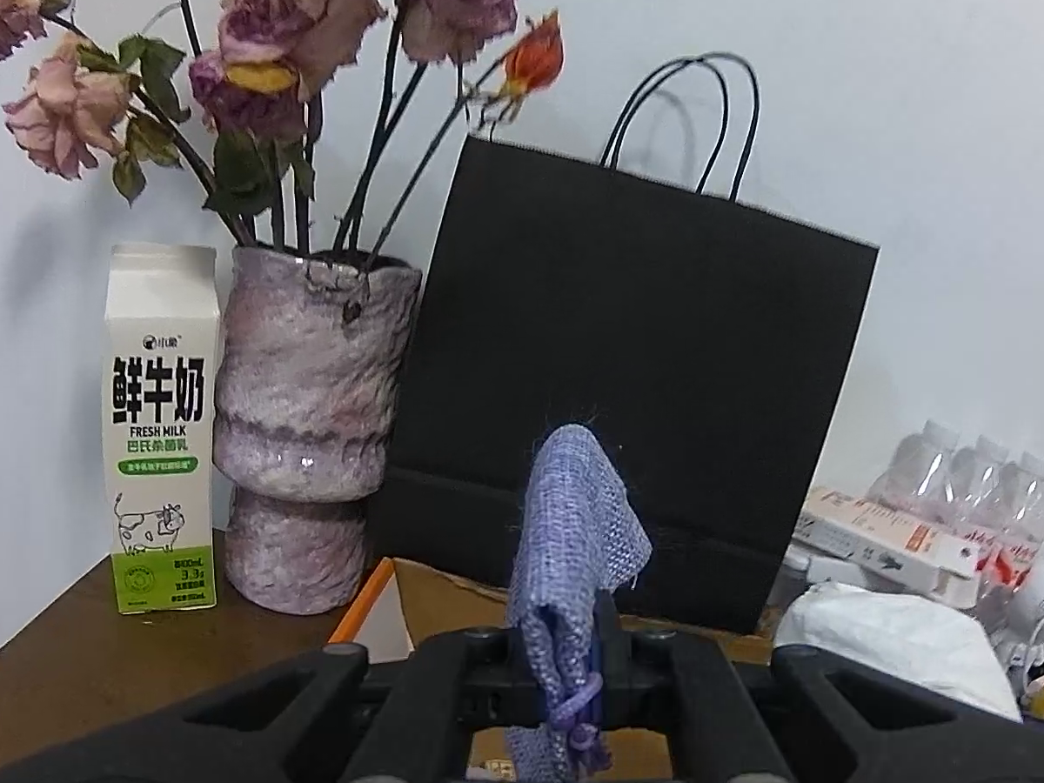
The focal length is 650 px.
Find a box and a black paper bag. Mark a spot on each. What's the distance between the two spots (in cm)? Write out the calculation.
Box: at (904, 548), depth: about 39.2 cm
Black paper bag: at (686, 324), depth: about 36.7 cm
Difference in the image plane: about 21.0 cm
Depth difference = 39.2 - 36.7 = 2.5 cm
Straight-line distance = sqrt(difference in the image plane^2 + depth difference^2) = sqrt(21.0^2 + 2.5^2) = 21.1 cm
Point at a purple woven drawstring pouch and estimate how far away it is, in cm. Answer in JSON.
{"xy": [546, 599], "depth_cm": 10.6}
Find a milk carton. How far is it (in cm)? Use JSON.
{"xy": [160, 309], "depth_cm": 31.6}
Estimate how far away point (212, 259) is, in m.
0.350
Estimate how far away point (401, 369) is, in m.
0.404
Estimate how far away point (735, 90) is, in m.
0.431
